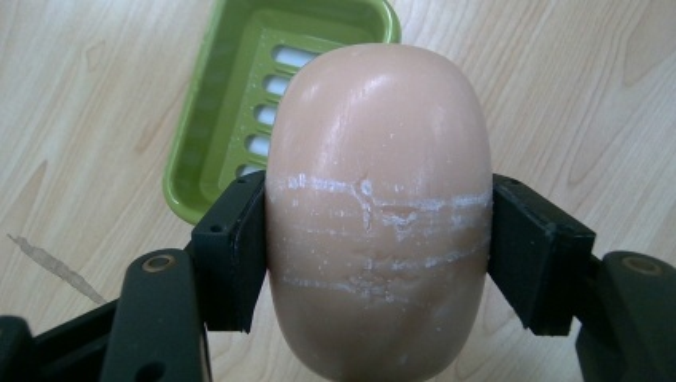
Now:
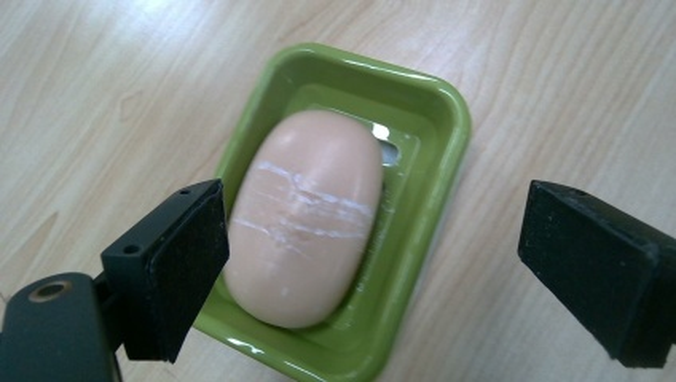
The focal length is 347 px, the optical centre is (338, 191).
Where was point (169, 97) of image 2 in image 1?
[131, 44]
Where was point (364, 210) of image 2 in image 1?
moved
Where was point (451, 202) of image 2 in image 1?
hidden
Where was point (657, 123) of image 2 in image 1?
[559, 31]
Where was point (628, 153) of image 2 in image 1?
[535, 59]
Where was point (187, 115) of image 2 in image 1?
[151, 60]
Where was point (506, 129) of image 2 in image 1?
[434, 47]
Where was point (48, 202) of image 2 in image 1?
[36, 153]
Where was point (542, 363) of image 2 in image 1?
hidden
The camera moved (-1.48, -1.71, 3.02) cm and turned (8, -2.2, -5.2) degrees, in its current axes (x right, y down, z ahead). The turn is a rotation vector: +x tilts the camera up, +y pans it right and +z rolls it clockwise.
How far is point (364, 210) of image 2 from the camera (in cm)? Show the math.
Same point in image 1: it moved, so can't triangulate
Depth ≈ 14.0 cm
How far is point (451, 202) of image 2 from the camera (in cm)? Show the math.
Same point in image 1: hidden, so can't triangulate
Depth ≈ 16.4 cm
